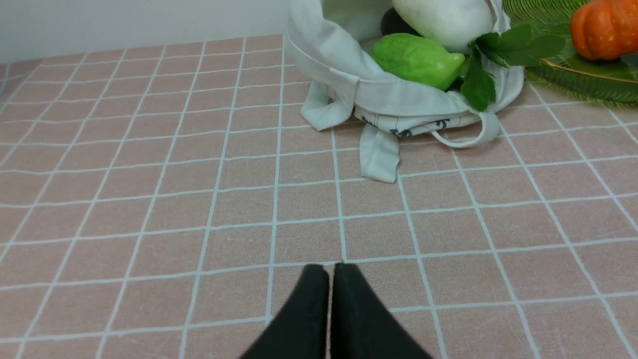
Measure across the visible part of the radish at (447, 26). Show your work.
Real size: about 6.5 cm
Edges: (411, 26), (492, 26)
Size in the image = 492 - 411 = 81 px
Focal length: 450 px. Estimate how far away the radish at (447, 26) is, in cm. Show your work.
Distance from the camera = focal length * real size / size in the image = 450 * 6.5 / 81 = 36.1 cm
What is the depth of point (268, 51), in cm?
50.8
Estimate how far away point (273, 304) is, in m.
0.265
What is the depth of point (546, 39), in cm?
34.8
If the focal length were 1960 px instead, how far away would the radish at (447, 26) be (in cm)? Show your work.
Distance from the camera = focal length * real size / size in the image = 1960 * 6.5 / 81 = 157.3 cm
